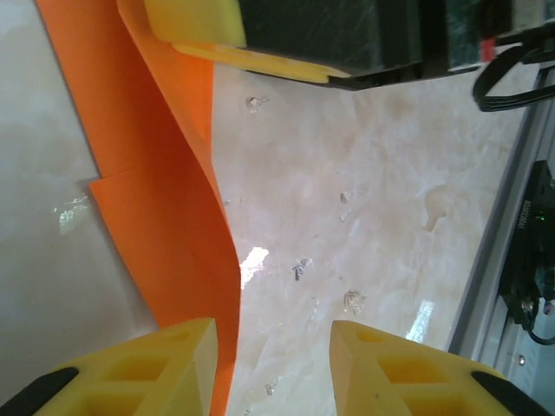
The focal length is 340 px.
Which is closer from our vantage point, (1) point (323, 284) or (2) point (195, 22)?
(2) point (195, 22)

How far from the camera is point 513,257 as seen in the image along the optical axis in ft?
1.063

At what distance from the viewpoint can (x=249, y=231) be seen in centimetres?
14.7

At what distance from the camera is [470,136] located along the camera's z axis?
294 mm

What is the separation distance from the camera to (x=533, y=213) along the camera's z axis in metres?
0.345

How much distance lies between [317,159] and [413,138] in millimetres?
98

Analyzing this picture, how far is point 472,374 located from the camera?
0.205ft

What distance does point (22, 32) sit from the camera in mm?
101

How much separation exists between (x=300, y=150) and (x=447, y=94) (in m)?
0.175

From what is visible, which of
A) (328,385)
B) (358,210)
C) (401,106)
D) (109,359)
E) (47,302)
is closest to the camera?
(109,359)

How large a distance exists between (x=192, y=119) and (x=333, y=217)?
0.088 metres

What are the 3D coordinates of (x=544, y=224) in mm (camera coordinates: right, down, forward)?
(273, 14, 338)

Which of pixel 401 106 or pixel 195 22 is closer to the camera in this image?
pixel 195 22

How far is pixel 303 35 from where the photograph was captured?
78 millimetres

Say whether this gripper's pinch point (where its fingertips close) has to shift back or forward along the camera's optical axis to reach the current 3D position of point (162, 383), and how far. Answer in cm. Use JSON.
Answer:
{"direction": "back", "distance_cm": 3.4}

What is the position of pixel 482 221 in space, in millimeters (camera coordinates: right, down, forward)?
(186, 9, 298)

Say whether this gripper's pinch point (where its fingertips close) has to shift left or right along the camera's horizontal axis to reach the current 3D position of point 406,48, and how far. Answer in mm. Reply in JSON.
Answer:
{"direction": "right", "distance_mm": 32}

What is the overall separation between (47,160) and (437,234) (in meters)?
0.239

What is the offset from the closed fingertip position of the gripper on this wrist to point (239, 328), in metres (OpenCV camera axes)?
(-0.014, 0.014, 0.047)

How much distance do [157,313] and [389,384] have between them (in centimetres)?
8.5

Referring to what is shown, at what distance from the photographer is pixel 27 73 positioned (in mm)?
101

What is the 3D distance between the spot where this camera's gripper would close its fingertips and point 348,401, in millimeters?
26

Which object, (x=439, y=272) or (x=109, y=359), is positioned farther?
(x=439, y=272)

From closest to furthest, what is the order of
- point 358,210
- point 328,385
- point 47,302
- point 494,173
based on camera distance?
1. point 47,302
2. point 328,385
3. point 358,210
4. point 494,173

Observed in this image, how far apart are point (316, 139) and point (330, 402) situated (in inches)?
5.26

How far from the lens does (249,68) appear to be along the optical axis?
0.140 m

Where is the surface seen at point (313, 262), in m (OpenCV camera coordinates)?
(0.021, 0.025, 0.169)
